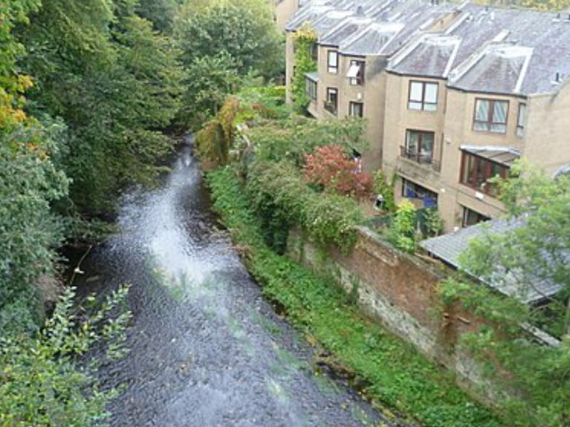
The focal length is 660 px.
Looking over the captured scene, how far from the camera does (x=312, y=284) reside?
90.9ft

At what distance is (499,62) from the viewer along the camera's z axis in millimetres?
27049

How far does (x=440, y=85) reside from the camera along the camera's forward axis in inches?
1156

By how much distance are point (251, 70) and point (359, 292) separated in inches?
1300

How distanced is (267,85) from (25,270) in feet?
146

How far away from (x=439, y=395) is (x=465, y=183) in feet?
33.7

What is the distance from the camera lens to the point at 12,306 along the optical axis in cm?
1626

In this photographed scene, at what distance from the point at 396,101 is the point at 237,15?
28.6 metres

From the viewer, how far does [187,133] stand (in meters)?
54.9

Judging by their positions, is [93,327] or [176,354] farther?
[176,354]

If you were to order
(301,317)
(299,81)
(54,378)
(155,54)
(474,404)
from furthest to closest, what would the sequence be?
(299,81)
(155,54)
(301,317)
(474,404)
(54,378)

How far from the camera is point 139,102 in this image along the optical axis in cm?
3396

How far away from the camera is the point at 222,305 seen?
27.1 metres

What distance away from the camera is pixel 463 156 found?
1090 inches

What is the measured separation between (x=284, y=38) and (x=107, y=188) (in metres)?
29.9

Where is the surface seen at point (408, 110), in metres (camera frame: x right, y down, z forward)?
(5.65, -4.71, 30.27)

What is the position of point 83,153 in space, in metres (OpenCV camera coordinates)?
(-9.00, -2.66, 29.57)

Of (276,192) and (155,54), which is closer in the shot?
(276,192)

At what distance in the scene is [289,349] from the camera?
2401cm

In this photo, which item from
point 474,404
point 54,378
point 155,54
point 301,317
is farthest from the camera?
point 155,54

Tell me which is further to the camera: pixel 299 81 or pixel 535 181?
pixel 299 81

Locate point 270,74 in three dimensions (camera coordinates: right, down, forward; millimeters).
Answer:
(-1323, -12498, 59493)

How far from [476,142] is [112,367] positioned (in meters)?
16.6
